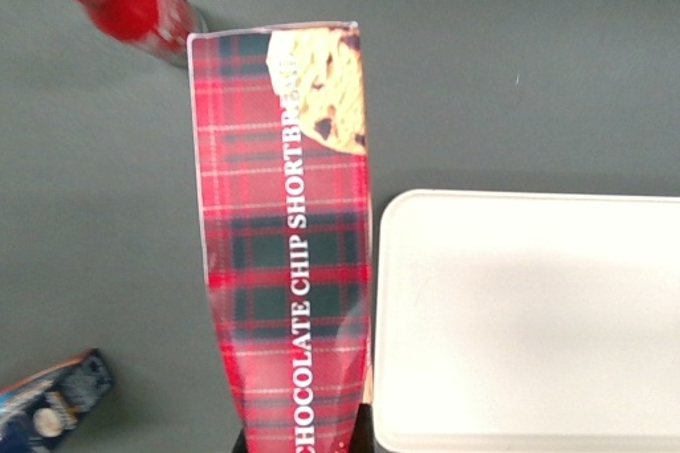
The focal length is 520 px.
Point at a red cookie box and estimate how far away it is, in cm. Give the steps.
Location: (288, 253)
Endpoints: (210, 304), (370, 291)
Apparent size = √((370 − 210)² + (304 − 291)²) = 161 px
Real size ≈ 3.7 cm
Distance = focal length × real size ÷ apparent size = 520 × 3.7 ÷ 161 = 12.0 cm
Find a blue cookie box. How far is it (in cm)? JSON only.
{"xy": [11, 425], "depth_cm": 36.5}
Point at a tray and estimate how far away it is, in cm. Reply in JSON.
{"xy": [565, 318], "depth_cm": 50.6}
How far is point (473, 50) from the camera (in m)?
0.448
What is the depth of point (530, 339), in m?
0.510
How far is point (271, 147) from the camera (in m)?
0.111
